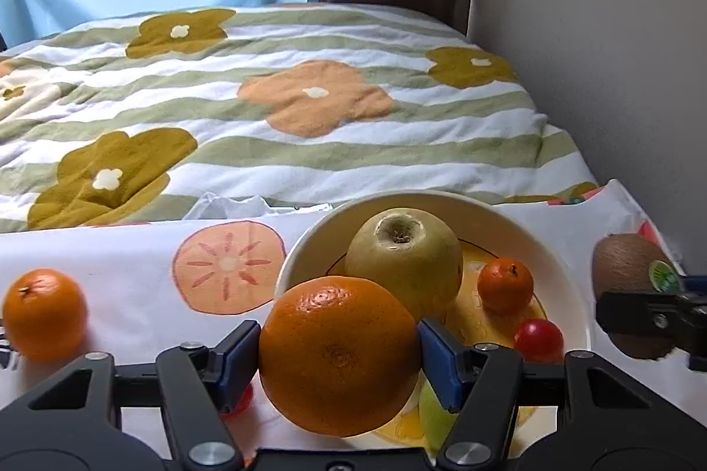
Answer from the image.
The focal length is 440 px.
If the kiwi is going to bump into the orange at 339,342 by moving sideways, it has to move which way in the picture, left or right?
Left.
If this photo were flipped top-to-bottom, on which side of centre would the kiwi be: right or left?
Right.
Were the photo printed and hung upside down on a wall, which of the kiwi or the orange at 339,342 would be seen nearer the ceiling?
The orange.
